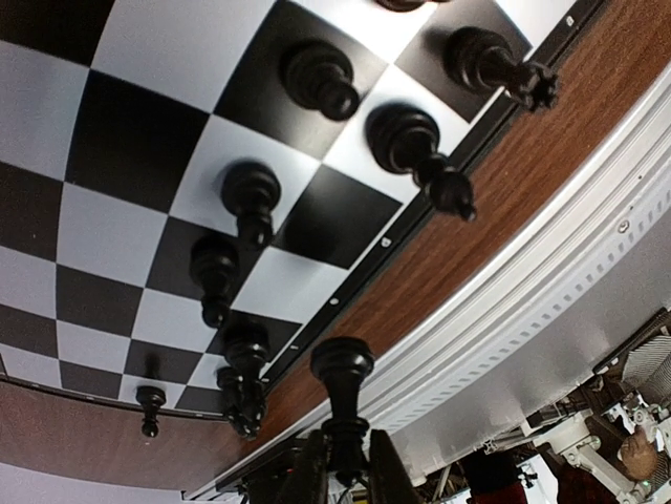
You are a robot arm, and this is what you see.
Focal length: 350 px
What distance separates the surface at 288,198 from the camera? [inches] Approximately 3.8 inches.
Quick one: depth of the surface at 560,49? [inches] Approximately 3.1 inches.
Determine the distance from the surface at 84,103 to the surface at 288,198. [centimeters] Approximately 6.0 centimeters.
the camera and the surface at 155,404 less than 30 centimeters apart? Yes.
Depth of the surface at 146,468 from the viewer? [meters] Approximately 0.290 meters.
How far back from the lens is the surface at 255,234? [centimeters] Approximately 7.5 centimeters.
